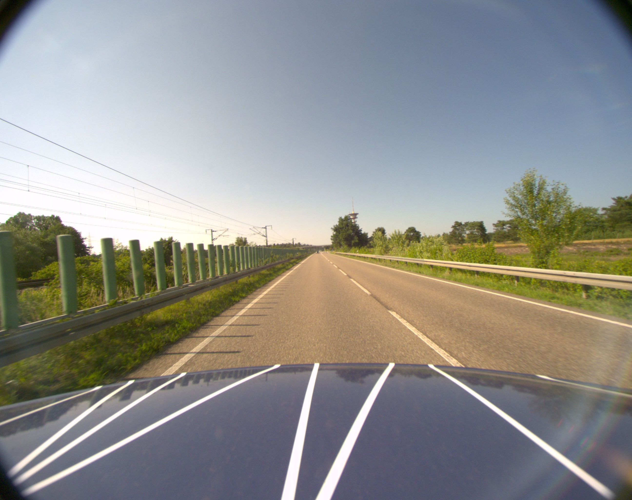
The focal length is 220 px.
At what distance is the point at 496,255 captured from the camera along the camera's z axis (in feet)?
37.5

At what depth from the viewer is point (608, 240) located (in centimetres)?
5154

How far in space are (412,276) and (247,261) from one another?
29.6 ft

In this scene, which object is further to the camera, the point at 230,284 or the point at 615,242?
the point at 615,242

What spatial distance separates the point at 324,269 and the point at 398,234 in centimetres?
1215

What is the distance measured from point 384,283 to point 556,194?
738 cm

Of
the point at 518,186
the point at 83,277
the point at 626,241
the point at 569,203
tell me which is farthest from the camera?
the point at 626,241

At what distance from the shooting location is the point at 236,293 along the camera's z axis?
848 cm

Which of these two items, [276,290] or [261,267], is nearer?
[276,290]

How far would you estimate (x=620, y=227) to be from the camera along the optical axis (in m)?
71.7

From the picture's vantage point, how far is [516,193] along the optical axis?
9.83 meters

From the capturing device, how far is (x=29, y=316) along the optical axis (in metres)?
4.98

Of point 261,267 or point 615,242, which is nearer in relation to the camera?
point 261,267

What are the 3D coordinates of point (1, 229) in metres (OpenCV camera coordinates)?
(-93.05, -6.69, 65.30)

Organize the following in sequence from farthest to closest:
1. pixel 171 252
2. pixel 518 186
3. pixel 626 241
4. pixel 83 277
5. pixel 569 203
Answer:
pixel 626 241, pixel 518 186, pixel 569 203, pixel 83 277, pixel 171 252

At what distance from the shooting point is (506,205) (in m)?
9.64

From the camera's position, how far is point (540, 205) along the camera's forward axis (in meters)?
8.91

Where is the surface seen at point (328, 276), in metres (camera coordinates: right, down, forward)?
(0.72, 1.47, 13.84)

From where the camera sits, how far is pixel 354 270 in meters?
16.7

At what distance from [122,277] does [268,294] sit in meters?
5.00

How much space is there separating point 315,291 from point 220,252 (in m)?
4.02

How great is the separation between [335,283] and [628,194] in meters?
123

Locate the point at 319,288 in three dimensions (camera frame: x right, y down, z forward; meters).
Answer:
(0.08, 1.57, 9.71)
